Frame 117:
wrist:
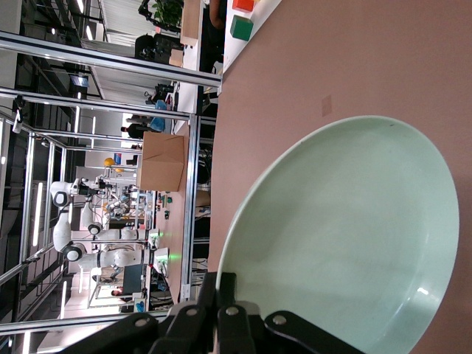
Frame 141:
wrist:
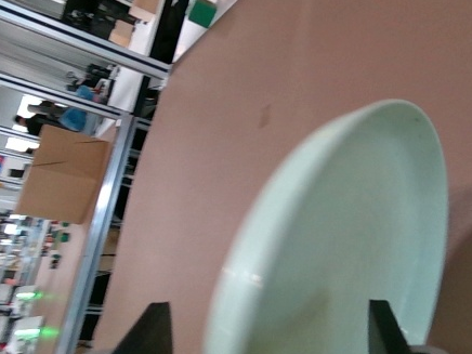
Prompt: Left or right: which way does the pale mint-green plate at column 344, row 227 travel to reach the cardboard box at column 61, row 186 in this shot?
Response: left

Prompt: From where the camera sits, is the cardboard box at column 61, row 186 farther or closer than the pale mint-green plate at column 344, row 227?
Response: farther

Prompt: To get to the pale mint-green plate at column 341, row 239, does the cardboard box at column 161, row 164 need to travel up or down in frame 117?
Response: down

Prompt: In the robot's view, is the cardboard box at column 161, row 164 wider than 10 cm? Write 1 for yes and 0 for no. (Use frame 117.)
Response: 1

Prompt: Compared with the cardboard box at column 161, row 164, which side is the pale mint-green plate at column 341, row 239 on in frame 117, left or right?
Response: right

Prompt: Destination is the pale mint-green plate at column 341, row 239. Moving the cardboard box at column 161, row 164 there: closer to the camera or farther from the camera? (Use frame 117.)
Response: closer

